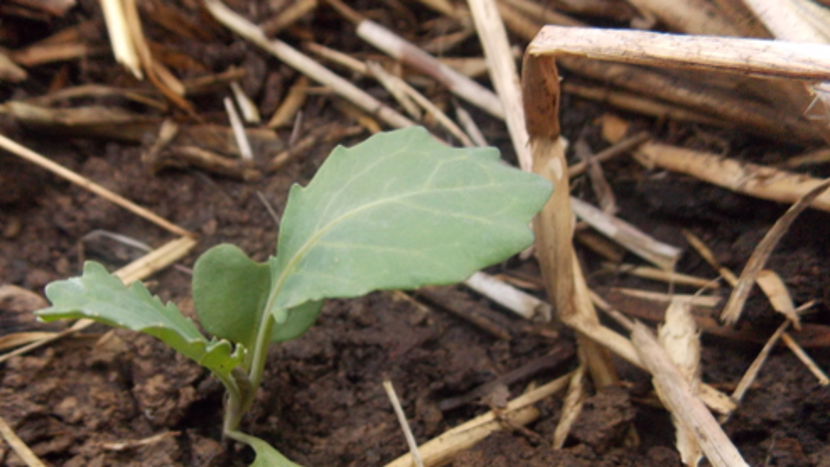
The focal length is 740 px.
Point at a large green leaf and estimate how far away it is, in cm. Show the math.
Position in the image: (402, 220)
Opposite edges: (277, 253), (547, 182)
Apparent size = √((547 - 277)² + (253 - 182)²) = 279 px
Real size ≈ 3.6 cm
Depth = focal length × real size / apparent size = 740 × 3.6 / 279 = 9.5 cm
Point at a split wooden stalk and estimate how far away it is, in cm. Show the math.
Position in the image: (557, 214)
Opposite edges: (530, 56), (598, 386)
Apparent size = √((598 - 530)² + (386 - 56)²) = 337 px
Real size ≈ 5.1 cm
Depth = focal length × real size / apparent size = 740 × 5.1 / 337 = 11.2 cm
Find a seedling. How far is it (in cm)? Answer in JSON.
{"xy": [277, 300], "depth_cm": 10.1}
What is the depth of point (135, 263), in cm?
13.1
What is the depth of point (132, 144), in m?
0.148
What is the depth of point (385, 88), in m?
0.154
